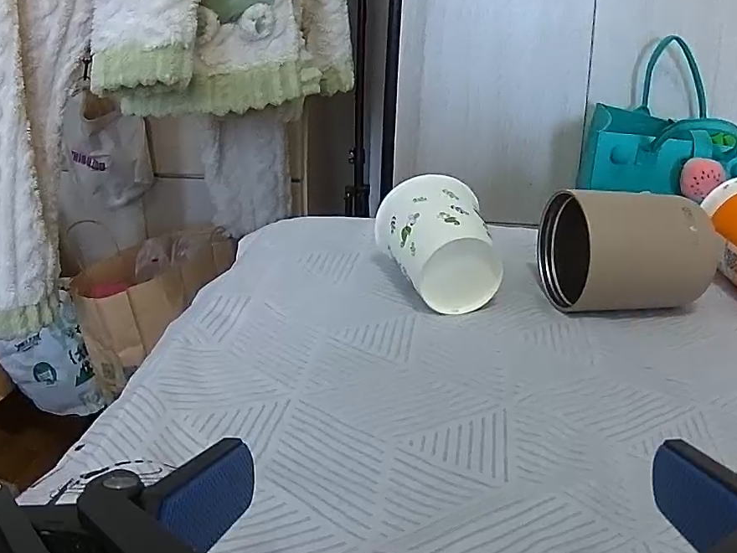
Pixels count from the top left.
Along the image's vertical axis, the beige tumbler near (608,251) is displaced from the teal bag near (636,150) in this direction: down.
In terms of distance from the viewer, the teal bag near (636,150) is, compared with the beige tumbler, farther.
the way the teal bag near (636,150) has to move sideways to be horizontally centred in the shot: left.
